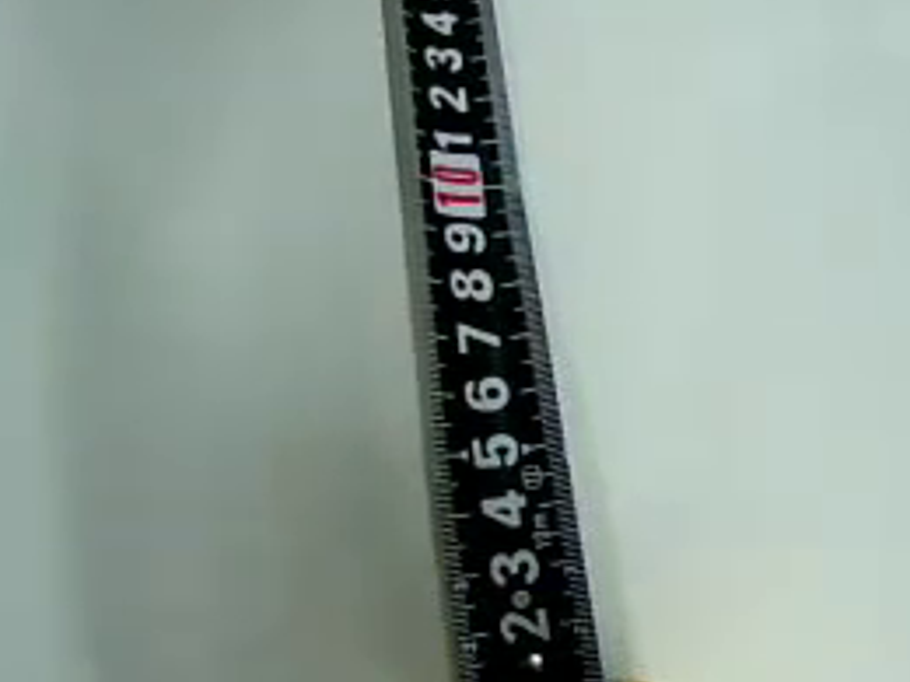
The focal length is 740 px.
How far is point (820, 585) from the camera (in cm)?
12.8
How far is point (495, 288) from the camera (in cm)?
13.0
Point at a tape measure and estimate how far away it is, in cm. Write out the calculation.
Location: (509, 533)
Opposite edges: (416, 320), (541, 300)
Size in the image = sqrt((541 - 416)^2 + (320 - 300)^2) = 127 px
Real size: about 2.2 cm
Distance from the camera = focal length * real size / size in the image = 740 * 2.2 / 127 = 12.8 cm
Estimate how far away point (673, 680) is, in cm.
12.6
